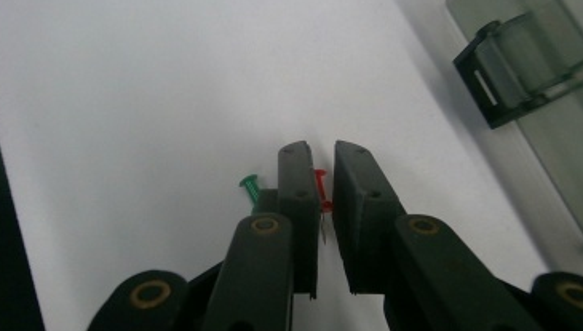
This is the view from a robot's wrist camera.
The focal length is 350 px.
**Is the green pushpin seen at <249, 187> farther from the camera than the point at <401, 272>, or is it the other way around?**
the green pushpin seen at <249, 187>

